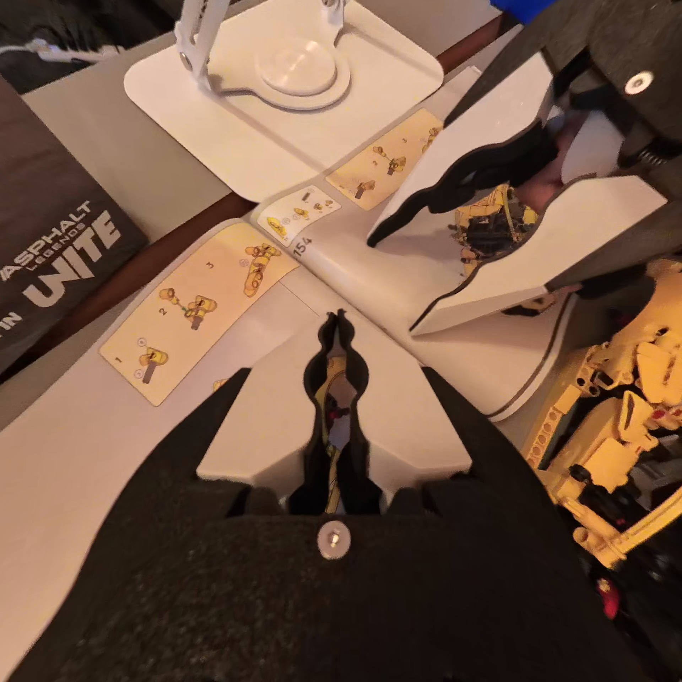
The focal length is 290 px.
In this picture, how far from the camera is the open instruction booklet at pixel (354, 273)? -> The open instruction booklet at pixel (354, 273) sits about 175 millimetres away.
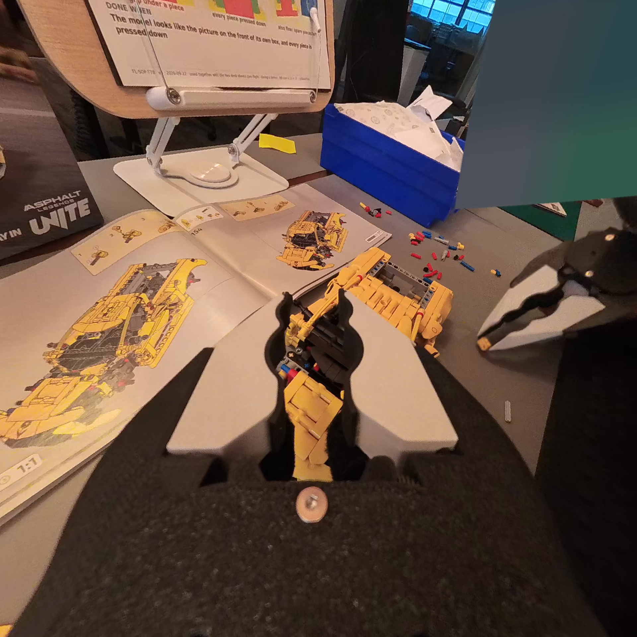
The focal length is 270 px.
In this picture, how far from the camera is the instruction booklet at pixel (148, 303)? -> The instruction booklet at pixel (148, 303) sits about 240 millimetres away.
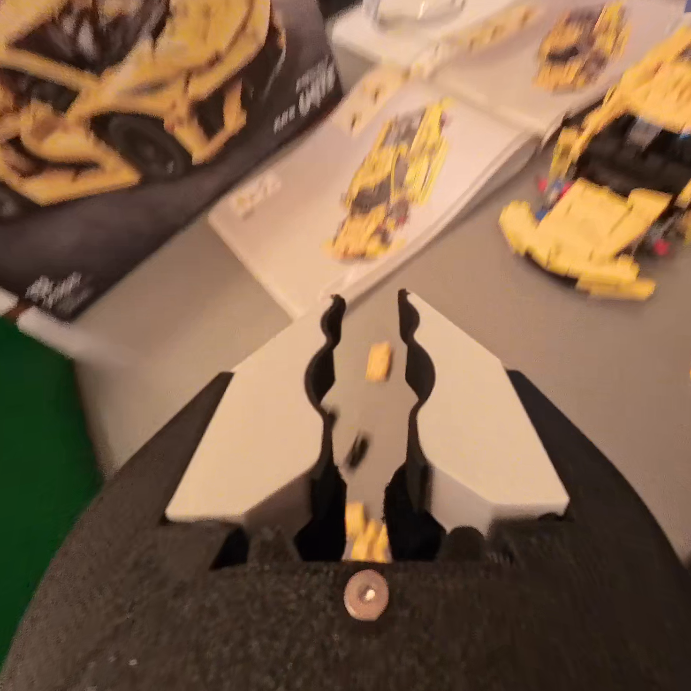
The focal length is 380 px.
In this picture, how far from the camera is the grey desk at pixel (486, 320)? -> The grey desk at pixel (486, 320) sits about 272 millimetres away.
